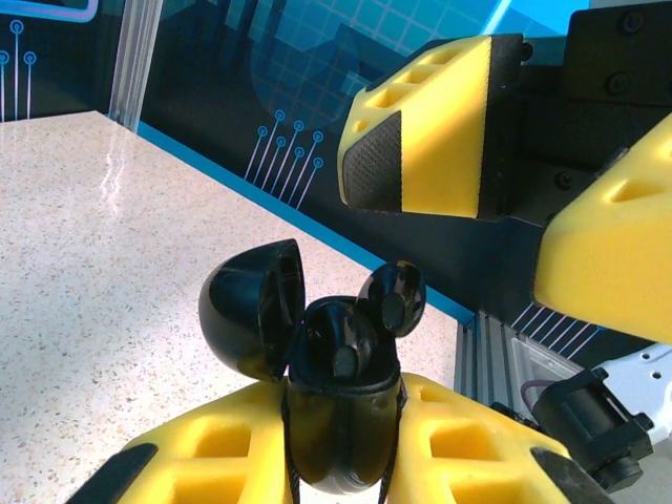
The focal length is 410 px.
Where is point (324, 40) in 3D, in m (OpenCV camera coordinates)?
(-0.017, -0.317, 0.611)

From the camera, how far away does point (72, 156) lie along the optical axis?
56.1 cm

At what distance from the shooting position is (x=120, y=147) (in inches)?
24.99

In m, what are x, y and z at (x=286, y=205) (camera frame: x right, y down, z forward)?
(-0.089, -0.082, 0.732)

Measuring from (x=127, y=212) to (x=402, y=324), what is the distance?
0.527 meters

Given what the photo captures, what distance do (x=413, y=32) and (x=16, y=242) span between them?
1.805 feet

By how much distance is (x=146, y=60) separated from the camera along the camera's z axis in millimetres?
691

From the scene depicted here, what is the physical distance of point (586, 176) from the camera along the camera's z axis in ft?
0.419

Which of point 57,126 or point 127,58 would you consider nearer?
point 57,126

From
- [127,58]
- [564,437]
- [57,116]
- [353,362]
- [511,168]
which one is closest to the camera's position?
[353,362]

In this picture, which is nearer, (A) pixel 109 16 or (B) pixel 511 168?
(B) pixel 511 168

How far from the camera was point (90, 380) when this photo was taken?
0.329 meters

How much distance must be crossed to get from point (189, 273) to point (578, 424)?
420 millimetres

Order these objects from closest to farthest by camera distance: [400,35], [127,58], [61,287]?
[61,287]
[400,35]
[127,58]

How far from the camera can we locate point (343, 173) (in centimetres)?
10.4

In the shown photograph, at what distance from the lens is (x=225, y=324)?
0.242 feet

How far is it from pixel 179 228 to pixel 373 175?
1.577 feet

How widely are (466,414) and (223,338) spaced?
4.5 centimetres

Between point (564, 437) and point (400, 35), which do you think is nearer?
point (564, 437)

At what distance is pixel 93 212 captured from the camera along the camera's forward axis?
491 millimetres

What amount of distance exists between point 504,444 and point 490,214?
0.100 metres

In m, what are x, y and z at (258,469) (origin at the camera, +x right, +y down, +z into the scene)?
(-0.011, 0.030, 0.056)

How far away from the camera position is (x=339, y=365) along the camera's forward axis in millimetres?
67
